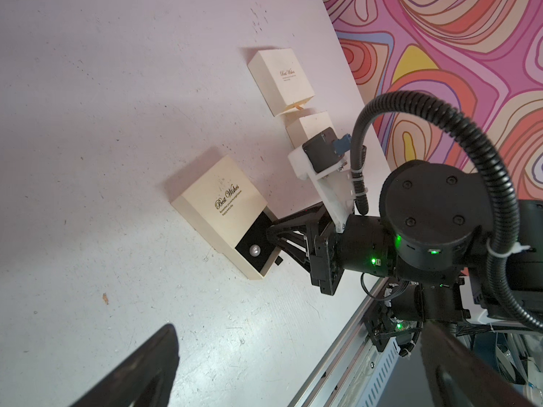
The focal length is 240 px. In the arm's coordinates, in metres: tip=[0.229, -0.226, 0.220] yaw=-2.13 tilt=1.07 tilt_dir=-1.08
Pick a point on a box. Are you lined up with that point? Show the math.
Box: pixel (276, 70)
Where the gripper would land if it went straight down: (154, 321)
Error right in the image ≈ 0.101 m
Error up in the image ≈ 0.350 m
Image right, in the arm's axes = (cos(yaw), sin(yaw)) = (cos(-2.13), sin(-2.13)) = (-0.531, -0.848)
Image up, in the arm's axes = (-sin(yaw), cos(yaw)) = (0.848, -0.531)
Move = error right × image right + error up × image up = 0.101 × (-0.531, -0.848) + 0.350 × (0.848, -0.531) = (0.243, -0.271) m
Goal = tip + move = (0.229, -0.226) + (0.243, -0.271) = (0.472, -0.497) m
Distance to move = √(0.243² + (-0.271)²) = 0.364 m
Lined up (within 0.02 m)? 0.364 ≥ 0.02, so no
